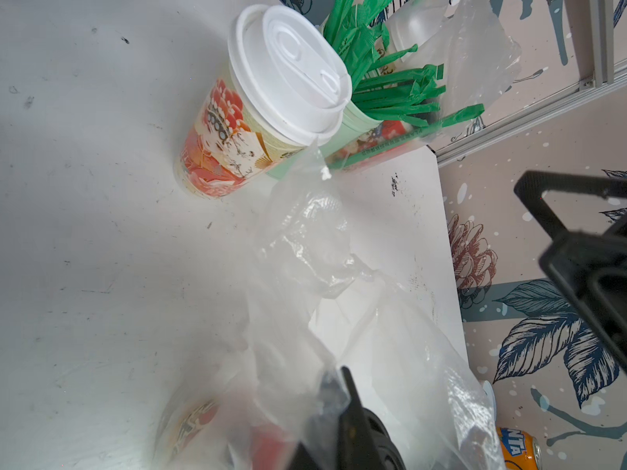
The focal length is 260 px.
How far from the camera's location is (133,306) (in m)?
0.23

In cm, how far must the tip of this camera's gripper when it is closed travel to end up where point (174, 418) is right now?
21.0

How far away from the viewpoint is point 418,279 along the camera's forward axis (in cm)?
57.4

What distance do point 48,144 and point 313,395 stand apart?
277mm

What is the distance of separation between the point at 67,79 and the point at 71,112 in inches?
1.14

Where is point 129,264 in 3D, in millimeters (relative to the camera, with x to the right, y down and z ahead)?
(-157, 23, 240)

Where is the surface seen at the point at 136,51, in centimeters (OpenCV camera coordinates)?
(-18.2, -17.8, 28.4)

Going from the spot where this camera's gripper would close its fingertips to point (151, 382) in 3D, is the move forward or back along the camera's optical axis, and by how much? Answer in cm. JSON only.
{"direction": "forward", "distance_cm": 13.5}

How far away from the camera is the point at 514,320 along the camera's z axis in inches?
24.72

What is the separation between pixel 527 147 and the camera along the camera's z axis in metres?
0.69

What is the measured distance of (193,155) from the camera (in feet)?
0.77

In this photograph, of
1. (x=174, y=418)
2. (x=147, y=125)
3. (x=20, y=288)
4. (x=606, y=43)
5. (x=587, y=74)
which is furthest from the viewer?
(x=587, y=74)

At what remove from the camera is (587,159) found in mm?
581

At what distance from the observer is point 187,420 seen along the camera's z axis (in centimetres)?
23.8

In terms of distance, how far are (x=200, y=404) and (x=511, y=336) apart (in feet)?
2.34

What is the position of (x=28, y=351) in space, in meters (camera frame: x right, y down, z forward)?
(-0.191, 0.073, 0.193)

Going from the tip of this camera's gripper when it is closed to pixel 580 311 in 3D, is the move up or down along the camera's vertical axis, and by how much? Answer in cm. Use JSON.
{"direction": "up", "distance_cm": 2.5}

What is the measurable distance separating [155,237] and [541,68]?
0.87 meters

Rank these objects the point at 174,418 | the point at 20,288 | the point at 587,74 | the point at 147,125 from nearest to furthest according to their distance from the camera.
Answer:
the point at 20,288 → the point at 174,418 → the point at 147,125 → the point at 587,74

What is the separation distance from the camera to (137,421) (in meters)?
0.22

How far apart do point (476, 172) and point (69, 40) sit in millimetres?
909

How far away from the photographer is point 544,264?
8.6 centimetres

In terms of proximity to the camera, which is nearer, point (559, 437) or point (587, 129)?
point (559, 437)

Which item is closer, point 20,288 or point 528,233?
point 20,288

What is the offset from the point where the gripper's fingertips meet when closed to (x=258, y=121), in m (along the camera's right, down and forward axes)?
(-0.042, -0.117, 0.075)

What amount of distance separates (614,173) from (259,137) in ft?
2.62

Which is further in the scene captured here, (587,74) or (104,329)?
(587,74)
